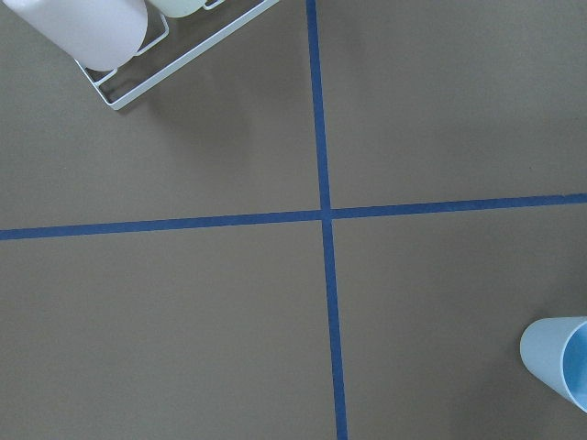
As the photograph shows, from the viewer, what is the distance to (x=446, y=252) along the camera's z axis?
41.4 cm

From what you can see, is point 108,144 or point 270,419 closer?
point 270,419

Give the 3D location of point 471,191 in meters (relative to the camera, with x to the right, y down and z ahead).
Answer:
(0.175, -0.031, 0.419)

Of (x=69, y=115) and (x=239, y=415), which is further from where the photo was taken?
(x=69, y=115)

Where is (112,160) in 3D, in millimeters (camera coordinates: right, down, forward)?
(-182, -62, 427)

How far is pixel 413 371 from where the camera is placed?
40.5cm

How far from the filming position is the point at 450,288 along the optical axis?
411mm

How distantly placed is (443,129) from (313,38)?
16.1 centimetres

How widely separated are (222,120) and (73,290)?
221 millimetres

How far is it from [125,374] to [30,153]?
0.240m

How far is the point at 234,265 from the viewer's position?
0.416 m

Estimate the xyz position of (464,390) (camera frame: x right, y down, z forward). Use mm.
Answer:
(161, 159, 403)

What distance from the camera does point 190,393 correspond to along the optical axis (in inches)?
15.98

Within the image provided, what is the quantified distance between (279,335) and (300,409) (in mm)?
71

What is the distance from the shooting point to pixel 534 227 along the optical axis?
16.35 inches

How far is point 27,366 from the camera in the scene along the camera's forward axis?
1.345 feet

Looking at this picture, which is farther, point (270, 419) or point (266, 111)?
point (266, 111)

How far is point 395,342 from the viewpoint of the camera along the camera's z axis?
40.8cm

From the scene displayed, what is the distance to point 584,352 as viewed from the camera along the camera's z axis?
0.394 meters

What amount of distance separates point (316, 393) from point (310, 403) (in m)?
0.011

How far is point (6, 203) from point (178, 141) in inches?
7.17
